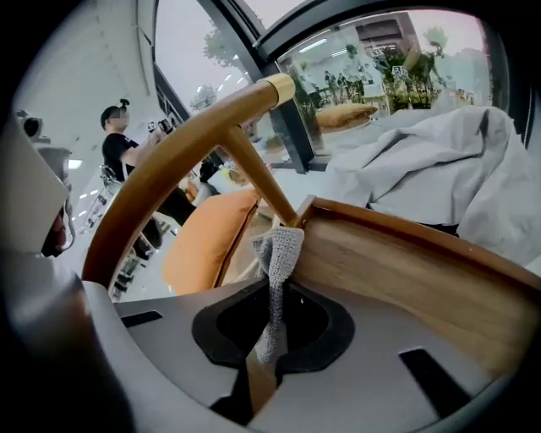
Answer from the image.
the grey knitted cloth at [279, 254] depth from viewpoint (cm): 9.6
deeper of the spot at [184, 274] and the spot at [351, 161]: spot at [351, 161]
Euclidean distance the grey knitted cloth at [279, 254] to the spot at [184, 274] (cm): 43.2
